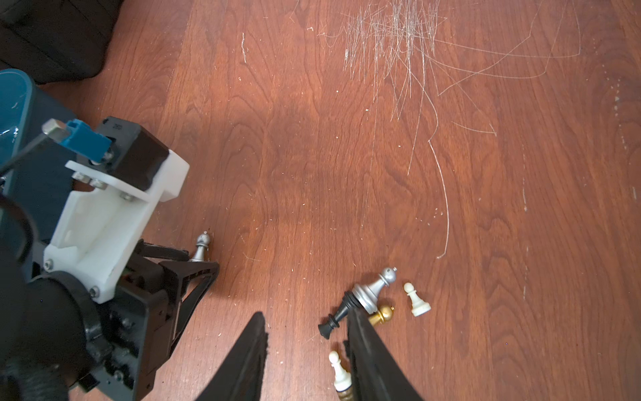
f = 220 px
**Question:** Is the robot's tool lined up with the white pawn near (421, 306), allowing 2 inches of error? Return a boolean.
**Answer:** False

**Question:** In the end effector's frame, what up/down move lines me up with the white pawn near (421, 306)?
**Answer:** Down by 2.8 inches.

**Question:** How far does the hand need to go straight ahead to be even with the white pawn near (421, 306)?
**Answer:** 2.6 inches.

